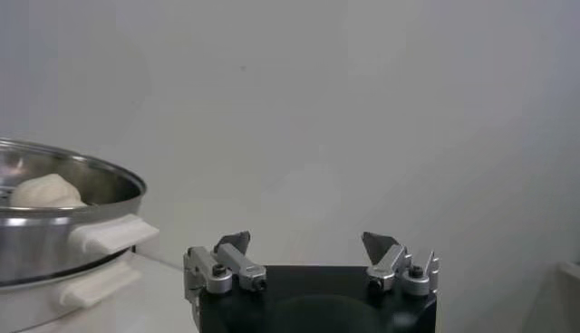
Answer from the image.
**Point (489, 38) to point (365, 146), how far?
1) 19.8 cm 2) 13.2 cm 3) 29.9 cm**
3)

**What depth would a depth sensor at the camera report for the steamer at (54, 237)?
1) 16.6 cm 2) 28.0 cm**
2)

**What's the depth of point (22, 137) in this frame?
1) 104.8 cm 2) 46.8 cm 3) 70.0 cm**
3)

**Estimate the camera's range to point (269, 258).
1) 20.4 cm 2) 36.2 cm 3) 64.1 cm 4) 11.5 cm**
3)

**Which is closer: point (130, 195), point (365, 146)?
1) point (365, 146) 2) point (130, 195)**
2)

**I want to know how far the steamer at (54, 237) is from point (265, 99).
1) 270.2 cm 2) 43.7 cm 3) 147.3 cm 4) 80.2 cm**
2)

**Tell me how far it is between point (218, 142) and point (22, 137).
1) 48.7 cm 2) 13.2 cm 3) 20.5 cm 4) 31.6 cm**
1)

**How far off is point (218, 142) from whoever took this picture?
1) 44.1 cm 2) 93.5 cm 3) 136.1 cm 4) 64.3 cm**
4)

